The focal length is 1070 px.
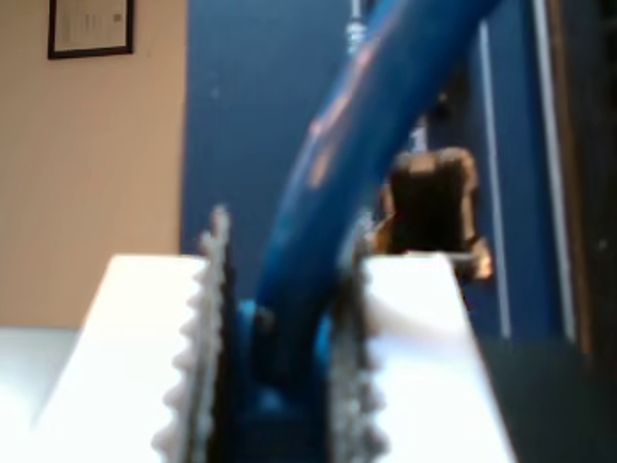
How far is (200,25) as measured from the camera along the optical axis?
161mm

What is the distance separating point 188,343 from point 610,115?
0.07 metres

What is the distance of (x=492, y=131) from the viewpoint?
14.8cm

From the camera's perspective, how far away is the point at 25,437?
79 millimetres

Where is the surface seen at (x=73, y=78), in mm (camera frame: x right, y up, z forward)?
(-1038, 673, 4818)

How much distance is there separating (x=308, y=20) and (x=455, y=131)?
2.8cm

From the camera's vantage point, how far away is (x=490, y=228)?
143 mm

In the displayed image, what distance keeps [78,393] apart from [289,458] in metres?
0.03

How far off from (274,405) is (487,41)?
0.07 meters

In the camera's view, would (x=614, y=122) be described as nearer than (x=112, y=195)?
Yes

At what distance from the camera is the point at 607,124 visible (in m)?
0.14

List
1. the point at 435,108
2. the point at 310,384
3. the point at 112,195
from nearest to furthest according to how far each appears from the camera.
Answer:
the point at 310,384, the point at 435,108, the point at 112,195

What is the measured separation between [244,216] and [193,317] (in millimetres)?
51

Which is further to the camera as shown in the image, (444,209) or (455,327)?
(444,209)

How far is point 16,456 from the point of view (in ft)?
0.25

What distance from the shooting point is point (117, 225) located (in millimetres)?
4387

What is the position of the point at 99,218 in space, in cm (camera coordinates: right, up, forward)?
(-84.8, 5.3, 439.0)

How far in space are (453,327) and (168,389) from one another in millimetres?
26

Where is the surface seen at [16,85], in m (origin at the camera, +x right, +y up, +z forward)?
(-1.268, 0.632, 4.747)

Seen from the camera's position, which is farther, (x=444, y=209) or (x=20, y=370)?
(x=444, y=209)

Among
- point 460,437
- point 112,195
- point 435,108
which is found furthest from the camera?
point 112,195

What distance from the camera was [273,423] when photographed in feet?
0.36

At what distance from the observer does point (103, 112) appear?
4.73 m
